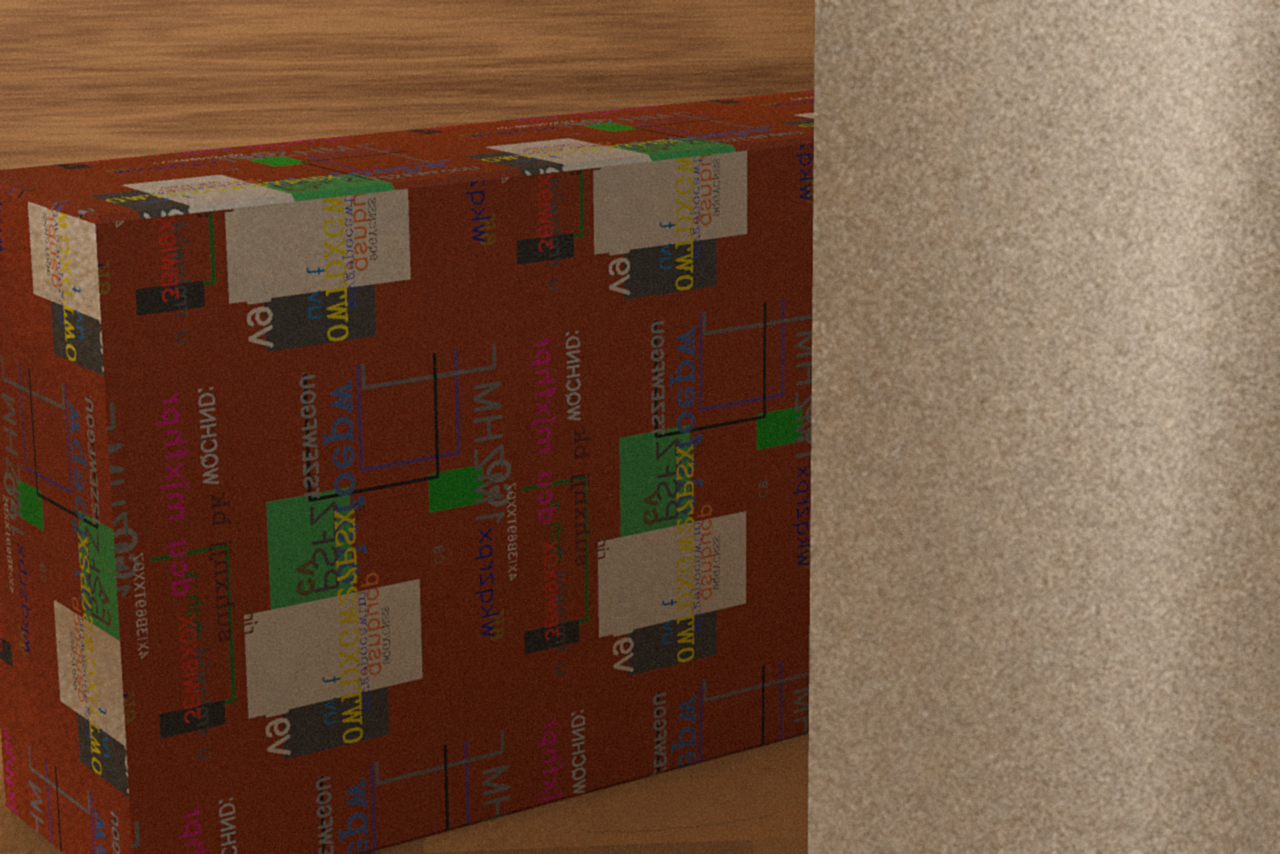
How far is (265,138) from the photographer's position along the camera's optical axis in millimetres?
635

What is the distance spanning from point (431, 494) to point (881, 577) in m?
0.159

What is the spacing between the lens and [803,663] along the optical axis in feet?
1.224

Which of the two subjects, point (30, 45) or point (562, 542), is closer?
point (562, 542)

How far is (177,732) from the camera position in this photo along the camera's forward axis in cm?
31.7

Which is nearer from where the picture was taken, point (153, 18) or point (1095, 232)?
point (1095, 232)

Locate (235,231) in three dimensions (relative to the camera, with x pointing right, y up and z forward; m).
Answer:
(-0.047, 0.023, 0.308)

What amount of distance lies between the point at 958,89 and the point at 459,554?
179 mm

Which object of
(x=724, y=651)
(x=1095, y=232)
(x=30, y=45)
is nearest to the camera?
(x=1095, y=232)

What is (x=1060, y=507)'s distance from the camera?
6.48 inches

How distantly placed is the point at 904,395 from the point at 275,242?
0.152m

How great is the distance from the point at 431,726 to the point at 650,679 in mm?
34

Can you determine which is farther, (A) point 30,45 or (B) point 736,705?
(A) point 30,45

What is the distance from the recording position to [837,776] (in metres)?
0.185

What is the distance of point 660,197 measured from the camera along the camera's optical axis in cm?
34.3

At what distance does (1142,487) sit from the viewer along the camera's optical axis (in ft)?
0.523

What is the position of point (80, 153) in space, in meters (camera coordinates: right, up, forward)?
(-0.134, 0.065, 0.631)

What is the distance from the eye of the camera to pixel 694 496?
356mm

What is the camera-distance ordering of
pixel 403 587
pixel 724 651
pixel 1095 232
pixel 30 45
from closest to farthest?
pixel 1095 232 < pixel 403 587 < pixel 724 651 < pixel 30 45

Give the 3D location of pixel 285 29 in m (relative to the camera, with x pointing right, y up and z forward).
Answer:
(-0.084, 0.095, 0.629)

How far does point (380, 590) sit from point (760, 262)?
69mm

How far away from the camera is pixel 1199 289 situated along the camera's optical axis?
153 mm
